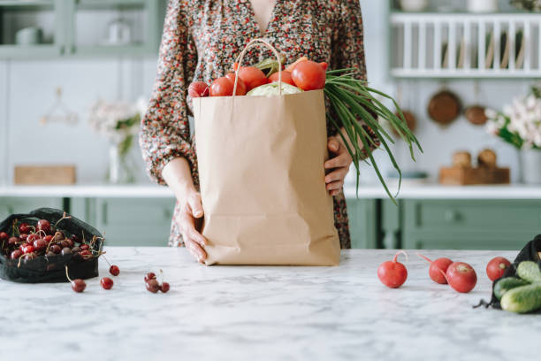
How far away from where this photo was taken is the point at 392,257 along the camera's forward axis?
1045 mm

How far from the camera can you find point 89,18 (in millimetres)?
3146

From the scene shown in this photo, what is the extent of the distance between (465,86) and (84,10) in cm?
229

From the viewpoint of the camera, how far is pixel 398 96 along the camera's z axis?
3113 mm

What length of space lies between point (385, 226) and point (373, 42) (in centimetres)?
119

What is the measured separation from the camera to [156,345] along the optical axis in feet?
1.73

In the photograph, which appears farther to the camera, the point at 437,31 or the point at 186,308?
the point at 437,31

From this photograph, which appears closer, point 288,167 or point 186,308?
point 186,308

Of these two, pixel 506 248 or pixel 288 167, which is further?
pixel 506 248

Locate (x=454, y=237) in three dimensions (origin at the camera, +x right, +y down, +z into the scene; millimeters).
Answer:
(882, 273, 2510)

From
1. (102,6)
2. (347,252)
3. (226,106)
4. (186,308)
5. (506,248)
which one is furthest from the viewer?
(102,6)

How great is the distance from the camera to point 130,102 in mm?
3186

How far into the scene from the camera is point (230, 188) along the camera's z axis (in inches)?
33.6

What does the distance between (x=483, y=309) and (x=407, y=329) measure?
146 millimetres

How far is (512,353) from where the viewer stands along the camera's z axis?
507mm

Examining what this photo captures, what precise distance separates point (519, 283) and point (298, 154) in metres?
0.37

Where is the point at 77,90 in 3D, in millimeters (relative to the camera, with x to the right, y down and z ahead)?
(-1181, -549, 3207)

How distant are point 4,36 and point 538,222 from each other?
316 cm

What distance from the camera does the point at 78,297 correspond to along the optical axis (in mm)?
712

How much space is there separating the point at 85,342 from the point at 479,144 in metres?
2.95

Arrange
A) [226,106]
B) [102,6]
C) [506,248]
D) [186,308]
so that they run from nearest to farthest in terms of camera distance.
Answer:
[186,308] < [226,106] < [506,248] < [102,6]

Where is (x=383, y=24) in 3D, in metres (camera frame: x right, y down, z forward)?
(0.63, -0.87, 2.93)

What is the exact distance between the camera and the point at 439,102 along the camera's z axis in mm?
3068
